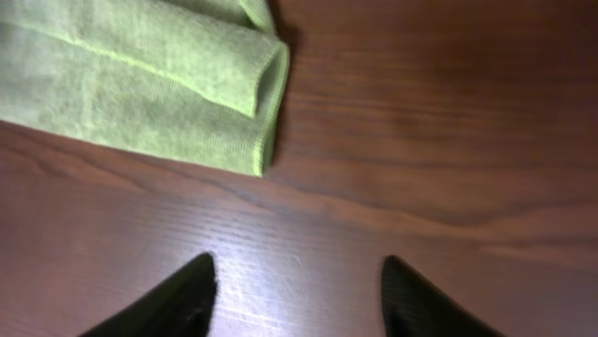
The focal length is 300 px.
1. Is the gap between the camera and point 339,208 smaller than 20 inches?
Yes.
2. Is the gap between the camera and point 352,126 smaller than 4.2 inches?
No.
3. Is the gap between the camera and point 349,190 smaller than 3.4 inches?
No.
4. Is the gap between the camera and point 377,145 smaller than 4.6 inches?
No.
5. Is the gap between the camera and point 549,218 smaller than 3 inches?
No.
